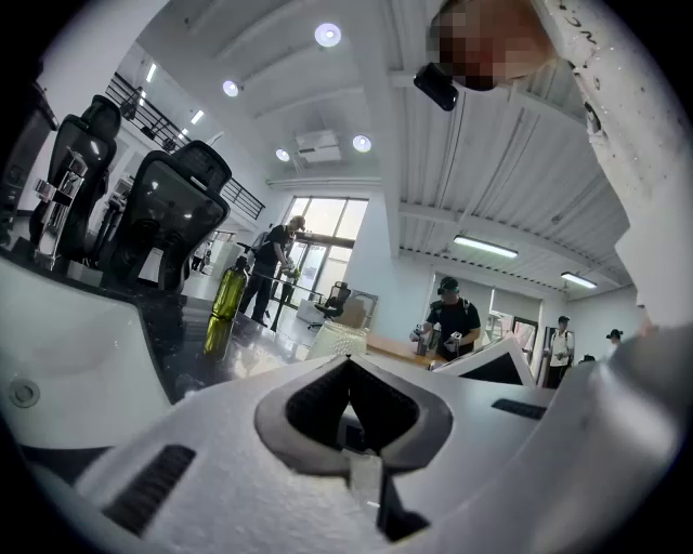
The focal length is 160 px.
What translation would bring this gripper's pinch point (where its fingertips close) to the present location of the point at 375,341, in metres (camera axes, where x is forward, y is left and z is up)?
(1.315, -0.249, -0.551)

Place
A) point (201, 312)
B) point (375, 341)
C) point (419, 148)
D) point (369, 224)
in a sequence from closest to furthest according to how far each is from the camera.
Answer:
point (201, 312), point (375, 341), point (419, 148), point (369, 224)

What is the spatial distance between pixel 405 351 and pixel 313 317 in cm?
276.8

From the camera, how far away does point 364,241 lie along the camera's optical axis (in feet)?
14.917

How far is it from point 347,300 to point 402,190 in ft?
8.744

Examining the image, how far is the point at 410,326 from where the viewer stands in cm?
377.6

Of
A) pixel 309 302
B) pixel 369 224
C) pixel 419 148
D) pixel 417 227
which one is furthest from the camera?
pixel 369 224

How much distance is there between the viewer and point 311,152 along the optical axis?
4.467 meters

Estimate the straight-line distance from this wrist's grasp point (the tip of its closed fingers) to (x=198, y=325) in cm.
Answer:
32.5

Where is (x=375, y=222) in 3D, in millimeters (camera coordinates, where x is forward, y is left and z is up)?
(4621, -822, 1565)

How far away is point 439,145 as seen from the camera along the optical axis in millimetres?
1526

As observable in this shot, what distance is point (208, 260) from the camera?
4.981 m

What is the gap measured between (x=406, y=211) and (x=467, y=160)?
49.50 inches

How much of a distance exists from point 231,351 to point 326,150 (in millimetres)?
5721

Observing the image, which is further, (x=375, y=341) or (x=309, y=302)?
(x=309, y=302)

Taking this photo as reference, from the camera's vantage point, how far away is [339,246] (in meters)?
4.843

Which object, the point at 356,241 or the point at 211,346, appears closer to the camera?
the point at 211,346

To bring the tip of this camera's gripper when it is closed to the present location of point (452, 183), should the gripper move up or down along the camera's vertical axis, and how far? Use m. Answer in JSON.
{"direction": "up", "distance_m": 1.388}

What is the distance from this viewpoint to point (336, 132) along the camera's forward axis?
143.16 inches

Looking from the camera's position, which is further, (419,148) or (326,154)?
(326,154)

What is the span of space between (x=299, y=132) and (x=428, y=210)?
14.760 feet

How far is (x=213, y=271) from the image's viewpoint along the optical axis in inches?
194.33

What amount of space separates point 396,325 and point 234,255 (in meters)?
5.531

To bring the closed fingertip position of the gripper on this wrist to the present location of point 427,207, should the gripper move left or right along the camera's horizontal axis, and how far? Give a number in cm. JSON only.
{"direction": "right", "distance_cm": 137.7}

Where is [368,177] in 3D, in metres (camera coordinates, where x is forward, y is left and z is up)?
(4.333, -0.628, 2.856)

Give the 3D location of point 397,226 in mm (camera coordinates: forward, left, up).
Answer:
(3108, -1013, 979)

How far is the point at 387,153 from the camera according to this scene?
5.547ft
